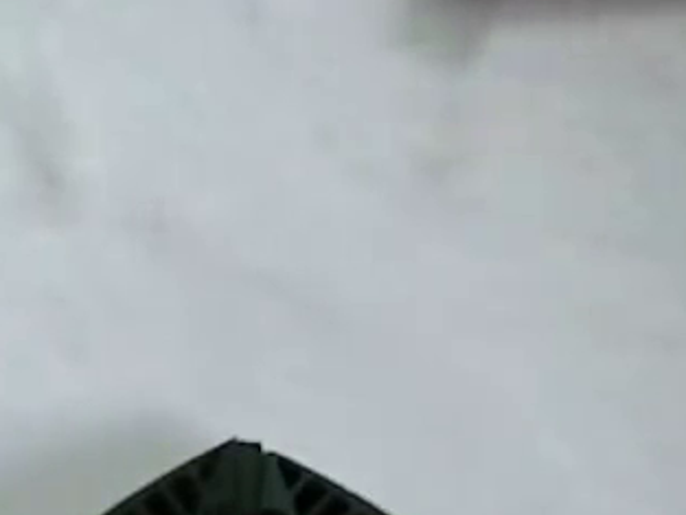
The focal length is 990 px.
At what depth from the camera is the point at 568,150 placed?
0.139m

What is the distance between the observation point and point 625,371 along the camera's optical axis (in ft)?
0.437

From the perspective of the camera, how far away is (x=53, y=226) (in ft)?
0.465

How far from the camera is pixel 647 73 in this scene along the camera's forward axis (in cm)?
14.1

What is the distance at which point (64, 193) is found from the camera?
14.2 cm

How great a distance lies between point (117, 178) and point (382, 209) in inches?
1.51

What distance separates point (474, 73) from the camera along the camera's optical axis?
0.142 m

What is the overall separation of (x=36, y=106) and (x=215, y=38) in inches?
1.10

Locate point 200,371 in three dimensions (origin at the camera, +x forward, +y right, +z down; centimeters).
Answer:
(13.6, -2.0, 1.6)

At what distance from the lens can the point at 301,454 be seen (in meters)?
0.133

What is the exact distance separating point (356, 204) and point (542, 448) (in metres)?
0.042

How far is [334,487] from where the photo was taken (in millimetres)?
118

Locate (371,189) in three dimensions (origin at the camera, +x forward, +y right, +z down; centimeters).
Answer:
(14.0, 0.4, -0.9)

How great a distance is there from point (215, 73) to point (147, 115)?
1.1cm

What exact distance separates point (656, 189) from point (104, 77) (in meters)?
0.080

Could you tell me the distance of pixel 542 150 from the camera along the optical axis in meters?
0.139

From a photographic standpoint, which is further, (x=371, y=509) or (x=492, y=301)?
(x=492, y=301)

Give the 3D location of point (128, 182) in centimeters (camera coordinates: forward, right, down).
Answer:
(14.2, -3.1, -1.1)

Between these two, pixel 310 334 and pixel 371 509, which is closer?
pixel 371 509

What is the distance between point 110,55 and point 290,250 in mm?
39

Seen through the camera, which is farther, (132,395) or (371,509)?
(132,395)
